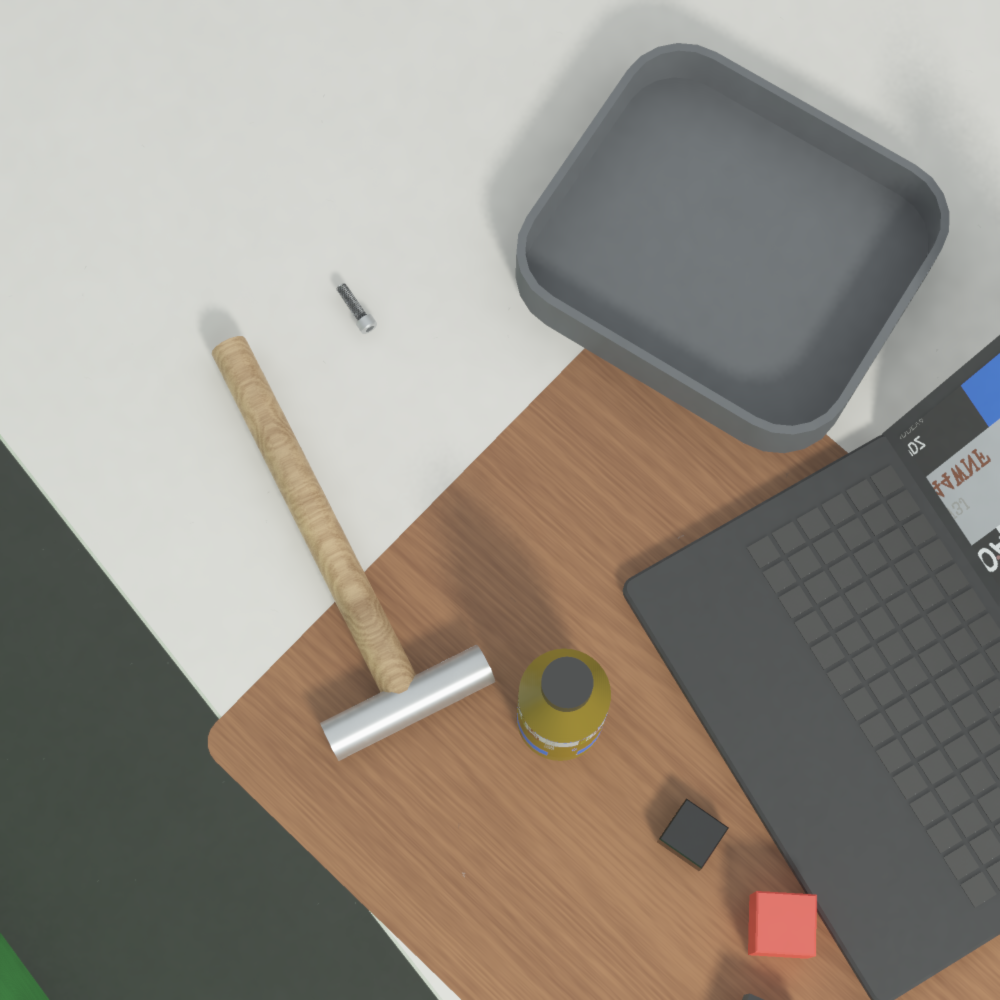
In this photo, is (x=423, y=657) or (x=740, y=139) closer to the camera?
(x=423, y=657)

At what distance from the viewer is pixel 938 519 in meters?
1.26

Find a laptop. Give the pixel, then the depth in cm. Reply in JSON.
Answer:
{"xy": [863, 677], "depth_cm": 123.0}

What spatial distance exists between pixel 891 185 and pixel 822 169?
0.05 meters

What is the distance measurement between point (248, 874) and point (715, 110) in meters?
0.92

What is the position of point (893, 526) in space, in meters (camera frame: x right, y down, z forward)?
(0.255, 0.017, 1.258)

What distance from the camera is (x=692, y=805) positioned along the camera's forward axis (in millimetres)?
1201

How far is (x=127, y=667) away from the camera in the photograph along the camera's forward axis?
6.345 ft

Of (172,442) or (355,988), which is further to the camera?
(355,988)

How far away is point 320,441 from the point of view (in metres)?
1.28

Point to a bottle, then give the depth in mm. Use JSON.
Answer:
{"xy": [562, 704], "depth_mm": 1112}

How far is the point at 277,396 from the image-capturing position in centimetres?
129.2

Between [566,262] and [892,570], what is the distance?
300 mm

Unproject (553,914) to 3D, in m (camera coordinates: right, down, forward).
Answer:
(0.033, 0.256, 1.201)

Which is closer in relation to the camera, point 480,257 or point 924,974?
point 924,974

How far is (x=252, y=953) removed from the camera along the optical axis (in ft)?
6.10

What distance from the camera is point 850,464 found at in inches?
49.96

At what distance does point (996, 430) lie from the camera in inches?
47.55

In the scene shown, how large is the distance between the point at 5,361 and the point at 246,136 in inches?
8.91
